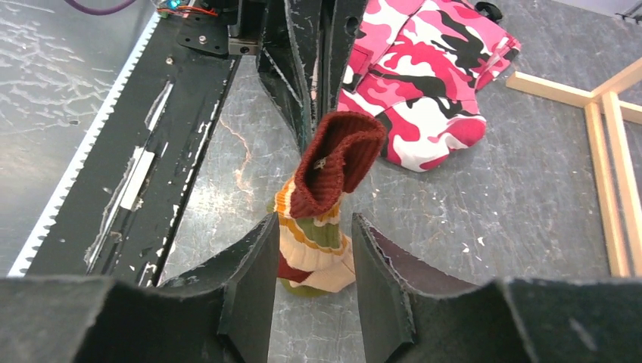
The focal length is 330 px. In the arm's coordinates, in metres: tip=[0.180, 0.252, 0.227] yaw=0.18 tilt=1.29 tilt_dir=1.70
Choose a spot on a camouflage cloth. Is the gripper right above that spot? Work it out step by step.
Camouflage cloth: at (431, 52)
Where the gripper would land: (288, 266)
Gap right in the image ≈ 0.189 m
Gap up in the image ≈ 0.298 m
Image right, in the arm's axes = (cos(yaw), sin(yaw)) = (cos(0.18), sin(0.18)) = (0.984, 0.179)
Image up, in the arm's axes = (-sin(yaw), cos(yaw)) = (-0.179, 0.984)
Move = gap right × image right + gap up × image up = 0.189 × (0.984, 0.179) + 0.298 × (-0.179, 0.984) = (0.133, 0.327) m
New position = tip + move = (0.180, 0.252) + (0.133, 0.327) = (0.313, 0.579) m
Distance to move = √(0.133² + 0.327²) = 0.353 m
Lined up (within 0.02 m)? 0.353 ≥ 0.02, so no
